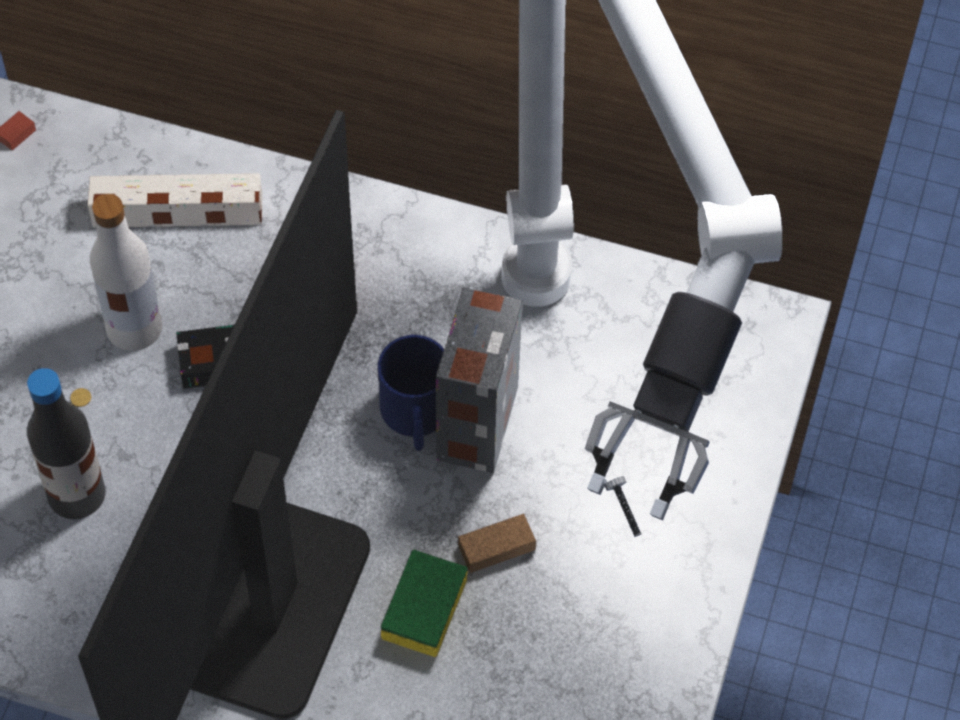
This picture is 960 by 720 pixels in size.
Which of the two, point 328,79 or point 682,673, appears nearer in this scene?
point 682,673

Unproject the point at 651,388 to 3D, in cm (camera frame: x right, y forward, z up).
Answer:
(14.5, 202.0, -2.4)

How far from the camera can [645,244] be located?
2.885m

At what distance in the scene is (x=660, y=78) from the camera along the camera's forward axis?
6.719 feet

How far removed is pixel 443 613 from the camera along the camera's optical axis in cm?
234.9

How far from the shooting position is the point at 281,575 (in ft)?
7.547

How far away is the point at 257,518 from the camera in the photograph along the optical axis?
7.024 feet

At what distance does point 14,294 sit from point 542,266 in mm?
569

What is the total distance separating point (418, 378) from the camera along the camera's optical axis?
8.241 ft

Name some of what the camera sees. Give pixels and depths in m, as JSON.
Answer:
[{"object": "mug", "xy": [409, 386], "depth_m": 2.507}, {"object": "coin", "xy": [80, 397], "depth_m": 2.498}]

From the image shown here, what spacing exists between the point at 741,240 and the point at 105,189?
2.759ft

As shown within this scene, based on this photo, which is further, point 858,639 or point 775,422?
point 858,639

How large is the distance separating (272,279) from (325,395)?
47.9cm

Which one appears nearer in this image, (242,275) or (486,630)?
(486,630)

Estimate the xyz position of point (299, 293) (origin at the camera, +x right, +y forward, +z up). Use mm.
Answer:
(-163, 2145, 60)

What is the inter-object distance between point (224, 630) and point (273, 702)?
9.2cm

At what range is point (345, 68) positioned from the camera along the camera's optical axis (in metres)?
2.768

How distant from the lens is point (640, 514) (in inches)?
96.03
